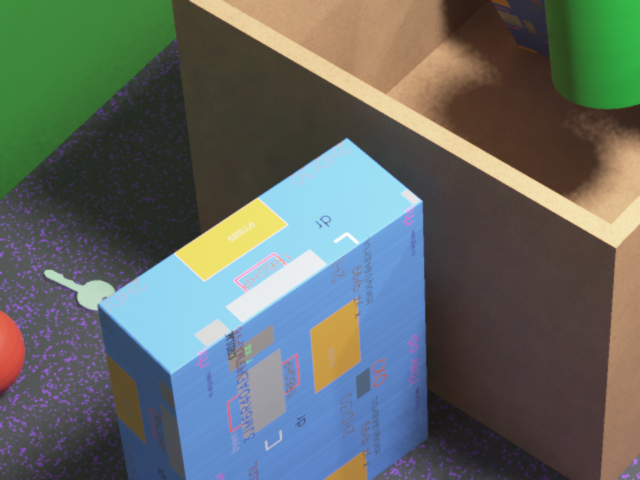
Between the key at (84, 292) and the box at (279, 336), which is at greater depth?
The key.
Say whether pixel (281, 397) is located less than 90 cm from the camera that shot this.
No.
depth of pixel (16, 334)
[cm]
Around 149 cm.
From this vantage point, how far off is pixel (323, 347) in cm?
133 cm, roughly.
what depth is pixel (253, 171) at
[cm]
Around 147 cm.
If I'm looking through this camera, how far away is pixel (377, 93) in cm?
Roughly 135 cm from the viewpoint.
